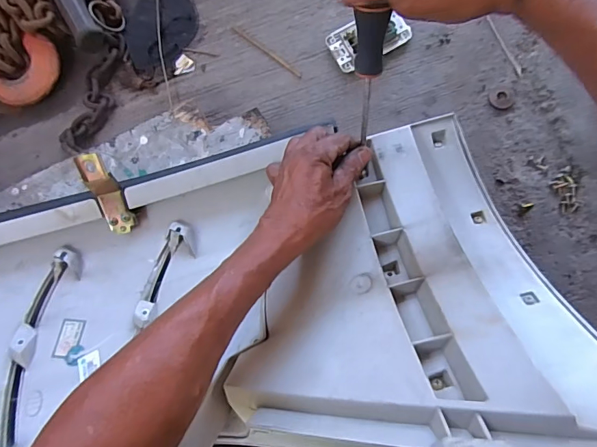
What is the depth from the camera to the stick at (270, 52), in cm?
61.4
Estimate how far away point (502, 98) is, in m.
0.576
